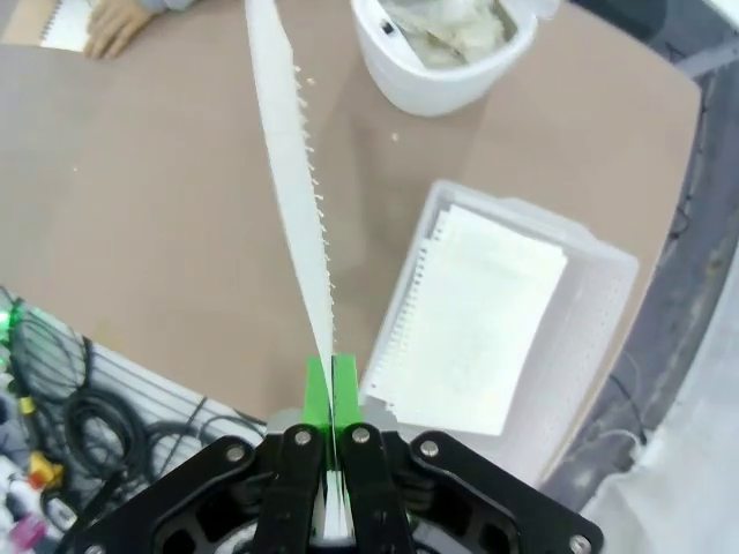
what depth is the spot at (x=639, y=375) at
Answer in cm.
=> 133.5 cm
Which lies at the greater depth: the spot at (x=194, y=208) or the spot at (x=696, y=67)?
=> the spot at (x=696, y=67)
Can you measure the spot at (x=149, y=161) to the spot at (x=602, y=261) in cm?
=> 50.5 cm
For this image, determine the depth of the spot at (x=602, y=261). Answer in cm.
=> 37.8 cm
